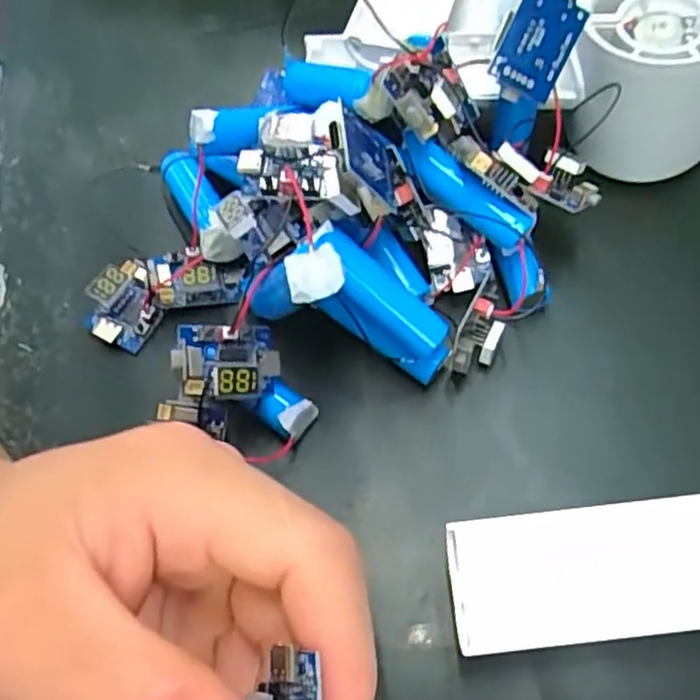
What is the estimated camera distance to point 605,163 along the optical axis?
253 millimetres

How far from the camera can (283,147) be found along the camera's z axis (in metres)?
0.212

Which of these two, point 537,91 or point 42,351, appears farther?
point 42,351

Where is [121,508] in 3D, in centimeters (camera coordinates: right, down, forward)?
(-4.5, 3.2, 14.2)

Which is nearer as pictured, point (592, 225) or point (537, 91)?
point (537, 91)

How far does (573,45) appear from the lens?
0.221 m

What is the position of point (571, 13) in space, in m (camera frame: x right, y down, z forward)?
(0.067, -0.101, 0.217)

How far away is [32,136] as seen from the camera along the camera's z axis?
301mm

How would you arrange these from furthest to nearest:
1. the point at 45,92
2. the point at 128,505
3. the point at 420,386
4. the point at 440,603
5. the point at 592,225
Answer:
the point at 45,92, the point at 592,225, the point at 420,386, the point at 440,603, the point at 128,505

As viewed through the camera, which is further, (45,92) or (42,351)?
(45,92)

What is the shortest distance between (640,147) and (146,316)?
0.182m

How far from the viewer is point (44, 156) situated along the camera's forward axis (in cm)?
29.6

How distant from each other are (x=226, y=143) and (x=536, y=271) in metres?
0.112

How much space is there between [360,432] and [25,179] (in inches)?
6.83

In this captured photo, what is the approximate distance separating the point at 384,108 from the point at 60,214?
0.441ft

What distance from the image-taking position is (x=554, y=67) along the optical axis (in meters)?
0.219

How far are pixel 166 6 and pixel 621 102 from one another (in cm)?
22.0

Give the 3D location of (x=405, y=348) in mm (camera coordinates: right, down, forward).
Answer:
(18, 0, 221)

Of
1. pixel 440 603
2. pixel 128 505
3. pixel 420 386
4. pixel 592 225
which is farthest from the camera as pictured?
pixel 592 225

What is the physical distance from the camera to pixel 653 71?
217 millimetres

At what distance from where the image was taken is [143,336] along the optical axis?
0.254 metres

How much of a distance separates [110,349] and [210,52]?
0.153 metres

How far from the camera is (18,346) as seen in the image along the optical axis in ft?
0.845
